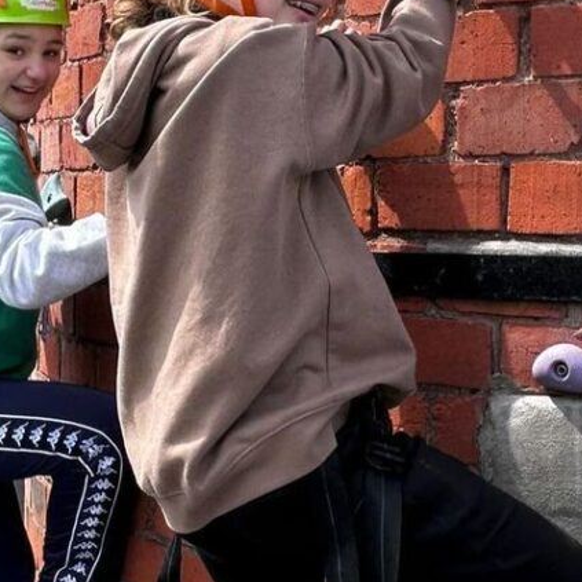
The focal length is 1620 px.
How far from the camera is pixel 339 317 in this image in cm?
217

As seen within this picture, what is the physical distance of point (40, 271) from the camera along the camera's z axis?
2689 millimetres

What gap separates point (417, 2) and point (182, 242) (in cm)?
45

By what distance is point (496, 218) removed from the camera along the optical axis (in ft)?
7.50

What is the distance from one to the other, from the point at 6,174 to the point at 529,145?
42.6 inches

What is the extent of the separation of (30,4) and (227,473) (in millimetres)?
1284

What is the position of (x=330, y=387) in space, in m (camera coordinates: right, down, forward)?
(0.05, 0.13, 2.15)

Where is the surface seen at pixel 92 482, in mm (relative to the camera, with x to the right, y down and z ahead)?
(-355, 342, 2869)

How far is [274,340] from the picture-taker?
83.0 inches

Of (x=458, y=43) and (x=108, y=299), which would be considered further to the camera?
(x=108, y=299)

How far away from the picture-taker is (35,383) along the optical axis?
2.95 m

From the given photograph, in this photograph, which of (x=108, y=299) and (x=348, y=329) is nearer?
(x=348, y=329)

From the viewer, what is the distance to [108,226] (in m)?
2.39

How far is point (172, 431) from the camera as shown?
2.14 metres

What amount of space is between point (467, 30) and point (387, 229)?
1.02 feet

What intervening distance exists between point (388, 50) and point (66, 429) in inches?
41.3

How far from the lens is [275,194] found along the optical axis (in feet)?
6.96

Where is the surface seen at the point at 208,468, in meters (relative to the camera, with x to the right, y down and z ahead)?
(-0.11, 0.23, 2.11)

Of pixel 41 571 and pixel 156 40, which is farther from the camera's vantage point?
pixel 41 571

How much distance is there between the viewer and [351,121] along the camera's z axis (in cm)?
213

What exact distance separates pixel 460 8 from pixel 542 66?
6.3 inches
